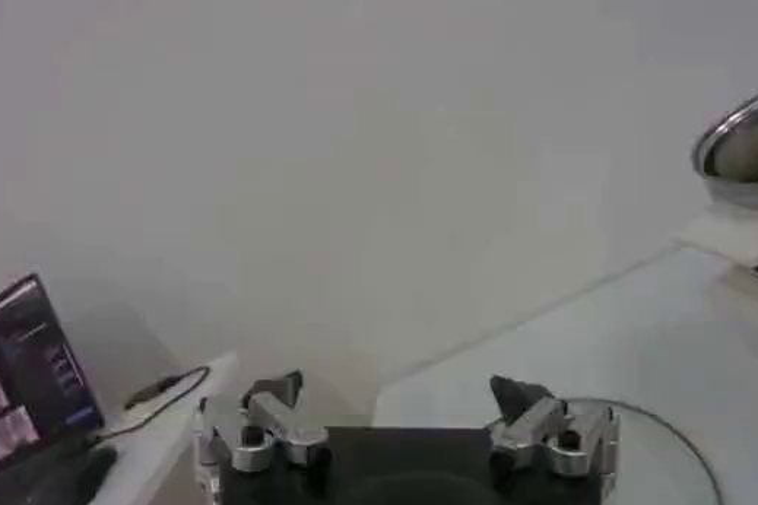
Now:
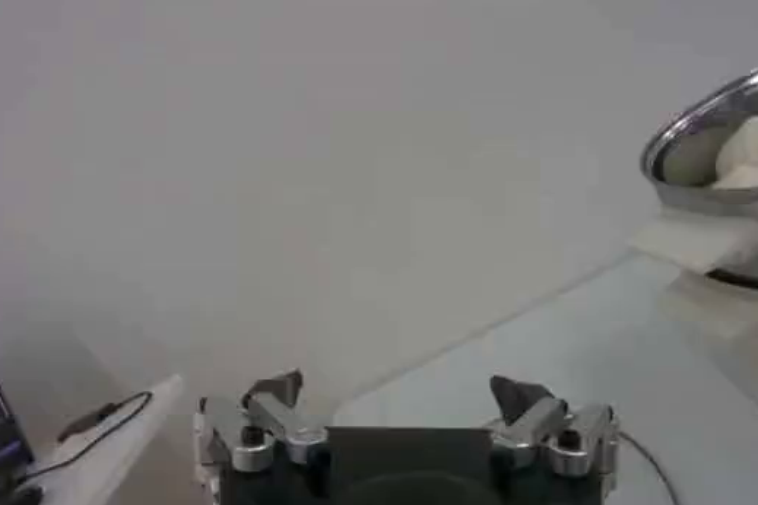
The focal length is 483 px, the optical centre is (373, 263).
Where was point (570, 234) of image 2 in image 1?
[616, 225]
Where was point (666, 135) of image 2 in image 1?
[720, 128]
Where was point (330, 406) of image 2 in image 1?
[372, 390]
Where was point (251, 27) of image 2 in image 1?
[307, 21]
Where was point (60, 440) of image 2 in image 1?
[127, 407]
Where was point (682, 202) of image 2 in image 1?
[732, 197]
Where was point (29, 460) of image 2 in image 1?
[101, 424]
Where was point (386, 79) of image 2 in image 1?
[435, 71]
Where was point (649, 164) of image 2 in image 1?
[701, 157]
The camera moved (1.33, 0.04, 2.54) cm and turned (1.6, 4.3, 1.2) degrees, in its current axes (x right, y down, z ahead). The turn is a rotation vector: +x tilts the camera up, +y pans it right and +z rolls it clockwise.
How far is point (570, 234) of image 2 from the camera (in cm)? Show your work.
In image 1: (616, 225)
Lens distortion: small
With the camera's turn undone = (616, 225) rotated by (-1.6, -4.3, -1.2) degrees = (571, 235)
Shift in x = 571 - 570 = 1 px, too small to triangulate
Estimated depth ≈ 69.6 cm
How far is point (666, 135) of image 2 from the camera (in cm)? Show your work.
In image 1: (720, 128)
Lens distortion: small
With the camera's turn undone = (720, 128) rotated by (-1.6, -4.3, -1.2) degrees = (663, 142)
Shift in y = 142 - 135 = 7 px, too small to triangulate
Estimated depth ≈ 41.6 cm
